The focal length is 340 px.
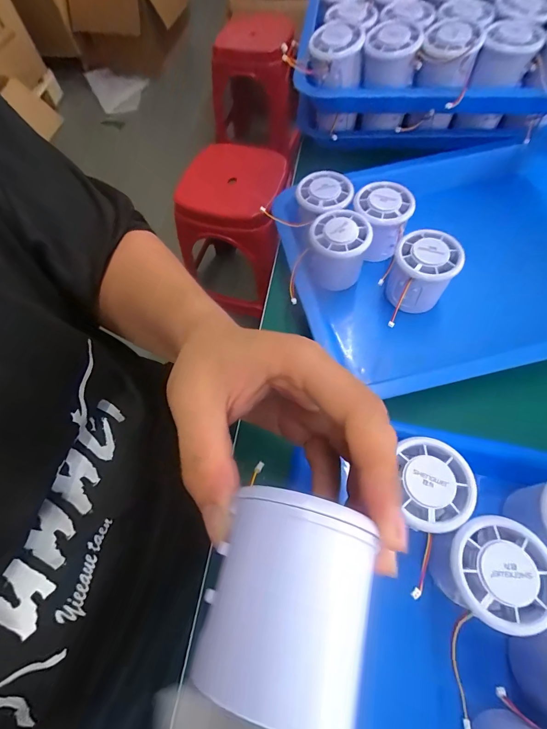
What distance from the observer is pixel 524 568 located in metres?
0.187

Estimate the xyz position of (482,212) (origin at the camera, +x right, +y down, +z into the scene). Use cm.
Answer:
(25.3, -18.4, 41.0)

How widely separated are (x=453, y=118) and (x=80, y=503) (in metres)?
0.537

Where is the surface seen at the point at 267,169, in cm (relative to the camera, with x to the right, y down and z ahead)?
(-1.7, -51.8, 90.3)

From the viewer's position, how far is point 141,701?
26.1cm

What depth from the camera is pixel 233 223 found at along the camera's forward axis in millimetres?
847

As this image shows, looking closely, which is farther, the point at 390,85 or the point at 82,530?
the point at 390,85

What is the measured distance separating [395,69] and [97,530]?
51.1cm

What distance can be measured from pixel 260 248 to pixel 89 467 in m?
0.719

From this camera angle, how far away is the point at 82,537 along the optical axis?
0.255m

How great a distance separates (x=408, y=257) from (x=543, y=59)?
23.3 centimetres

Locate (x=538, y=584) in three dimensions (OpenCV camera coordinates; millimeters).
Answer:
(144, 120, 184)

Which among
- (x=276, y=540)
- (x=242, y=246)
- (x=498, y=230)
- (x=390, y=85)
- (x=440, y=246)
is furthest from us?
(x=242, y=246)

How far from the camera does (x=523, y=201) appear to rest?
14.88 inches

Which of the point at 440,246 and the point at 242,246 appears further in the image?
the point at 242,246

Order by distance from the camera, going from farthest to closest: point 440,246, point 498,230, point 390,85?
point 498,230, point 390,85, point 440,246

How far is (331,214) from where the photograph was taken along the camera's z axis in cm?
32.2

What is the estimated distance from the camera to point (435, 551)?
0.231m

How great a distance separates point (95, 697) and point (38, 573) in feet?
0.356

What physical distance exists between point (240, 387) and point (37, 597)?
0.736ft

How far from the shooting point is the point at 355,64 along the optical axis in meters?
0.362

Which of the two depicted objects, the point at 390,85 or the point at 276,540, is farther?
the point at 390,85

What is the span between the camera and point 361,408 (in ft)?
0.438
